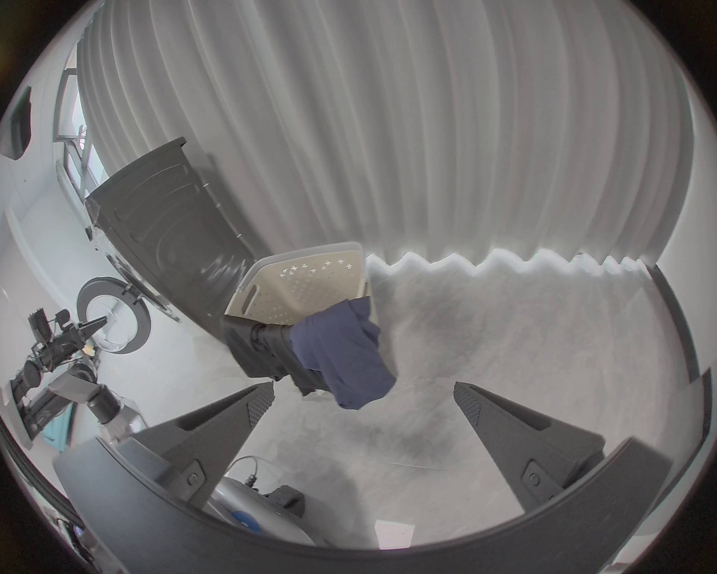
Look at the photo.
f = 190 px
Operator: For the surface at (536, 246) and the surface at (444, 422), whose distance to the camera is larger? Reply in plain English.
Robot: Comparing how far the surface at (536, 246) and the surface at (444, 422) are from the camera, the farther is the surface at (536, 246).
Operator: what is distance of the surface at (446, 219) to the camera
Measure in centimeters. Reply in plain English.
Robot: The distance between the lens and the surface at (446, 219) is 67.3cm.
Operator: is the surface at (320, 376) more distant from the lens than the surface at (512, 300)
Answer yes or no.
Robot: no
